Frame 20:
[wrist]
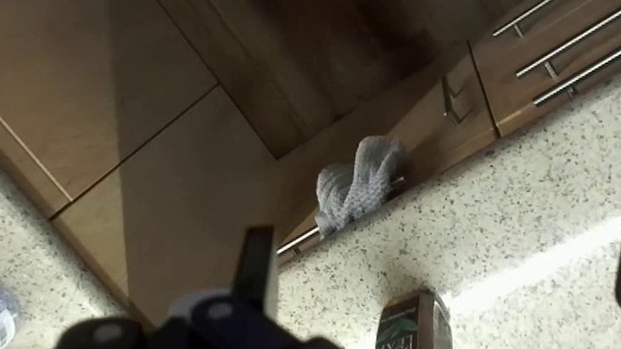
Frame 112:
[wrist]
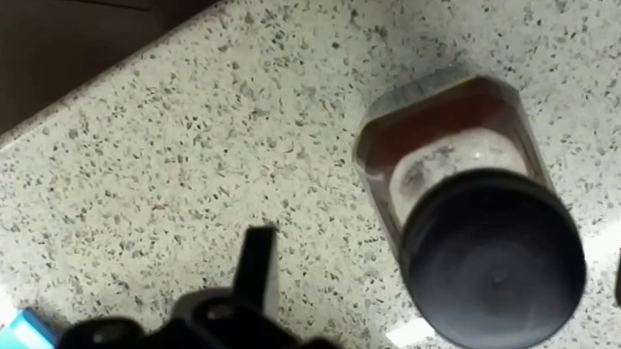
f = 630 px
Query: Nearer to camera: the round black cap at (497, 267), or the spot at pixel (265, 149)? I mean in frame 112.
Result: the round black cap at (497, 267)
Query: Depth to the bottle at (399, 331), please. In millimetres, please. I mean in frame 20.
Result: around 610 mm
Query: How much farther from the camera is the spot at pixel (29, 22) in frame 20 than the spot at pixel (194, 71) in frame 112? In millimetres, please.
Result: 603 mm
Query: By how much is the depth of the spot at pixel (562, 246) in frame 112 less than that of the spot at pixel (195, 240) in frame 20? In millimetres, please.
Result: 877 mm
